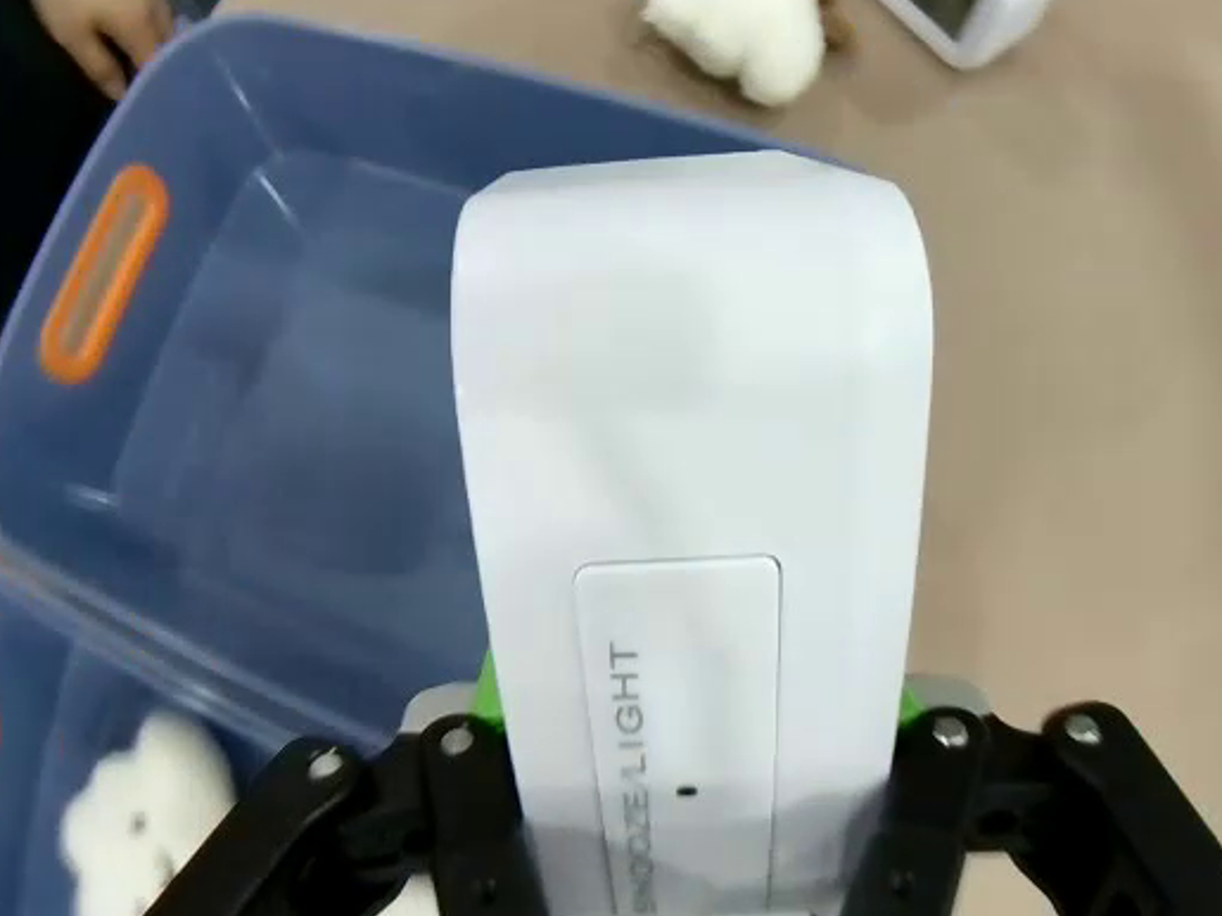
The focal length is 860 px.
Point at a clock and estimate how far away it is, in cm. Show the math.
Location: (686, 433)
Opposite edges: (477, 555), (919, 520)
Apparent span = √((919 - 477)² + (555 - 520)²) = 443 px
Real span ≈ 4.7 cm
Depth = focal length · real span / apparent span = 860 · 4.7 / 443 = 9.1 cm
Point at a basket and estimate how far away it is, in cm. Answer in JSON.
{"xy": [262, 387], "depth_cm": 31.4}
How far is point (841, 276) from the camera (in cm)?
8.1
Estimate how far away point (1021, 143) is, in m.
0.38
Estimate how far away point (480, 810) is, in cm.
9.2
